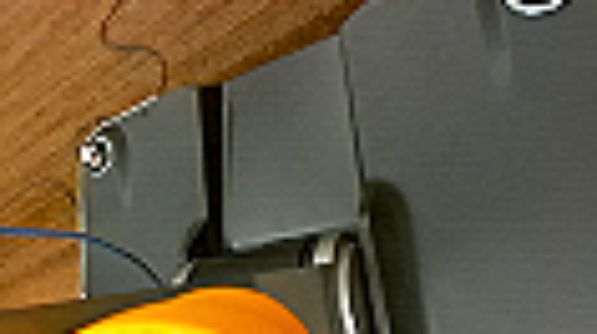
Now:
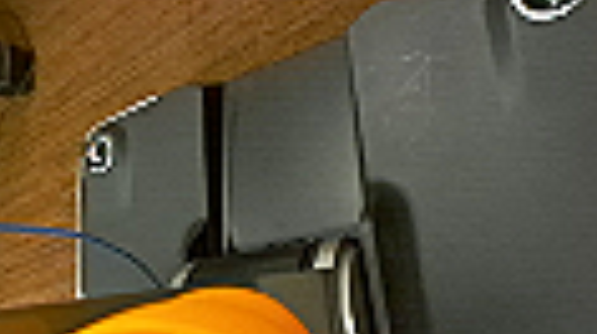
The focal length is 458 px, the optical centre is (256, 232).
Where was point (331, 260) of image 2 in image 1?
[330, 255]
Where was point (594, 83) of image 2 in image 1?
[586, 76]
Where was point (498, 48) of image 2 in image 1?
[490, 43]
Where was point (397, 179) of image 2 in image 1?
[392, 175]
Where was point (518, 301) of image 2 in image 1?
[515, 293]
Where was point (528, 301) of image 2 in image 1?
[524, 293]
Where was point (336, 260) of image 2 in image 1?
[335, 254]
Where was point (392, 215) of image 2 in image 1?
[388, 210]
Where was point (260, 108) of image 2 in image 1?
[257, 108]
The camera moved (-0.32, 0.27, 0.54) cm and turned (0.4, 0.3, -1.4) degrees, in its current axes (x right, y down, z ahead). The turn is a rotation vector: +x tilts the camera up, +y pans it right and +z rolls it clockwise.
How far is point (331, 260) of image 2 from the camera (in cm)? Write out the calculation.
Match in image 1: (330, 255)
Lens distortion: small
With the camera's turn undone = (330, 255) rotated by (-0.4, -0.3, 1.4) degrees = (327, 260)
Shift in x = 327 − 331 = -4 px, too small to triangulate
Depth ≈ 36.0 cm
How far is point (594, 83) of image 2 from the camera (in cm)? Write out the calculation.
Match in image 1: (586, 76)
Lens distortion: small
With the camera's turn undone = (586, 76) rotated by (-0.4, -0.3, 1.4) degrees = (585, 88)
Shift in x = 585 − 594 = -9 px, too small to triangulate
Depth ≈ 35.9 cm
